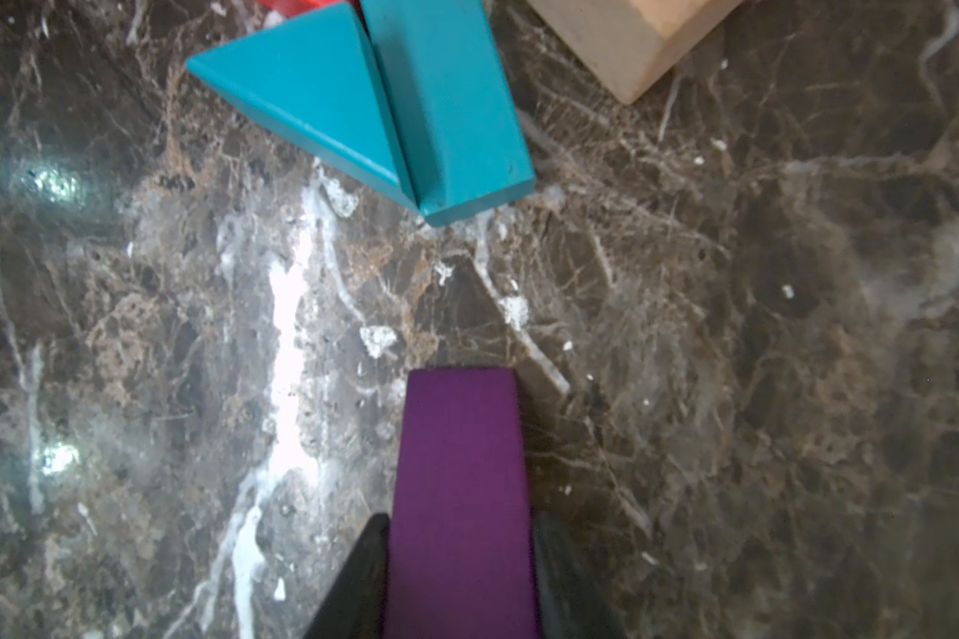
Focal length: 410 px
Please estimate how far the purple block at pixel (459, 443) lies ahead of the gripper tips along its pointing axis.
That'd be 6 mm.
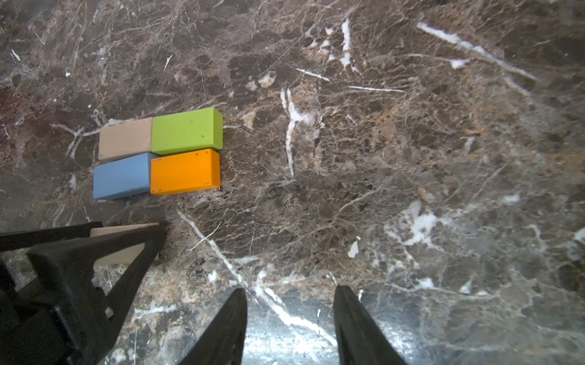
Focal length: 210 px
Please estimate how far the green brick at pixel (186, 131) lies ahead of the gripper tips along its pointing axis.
That'd be 108 mm.
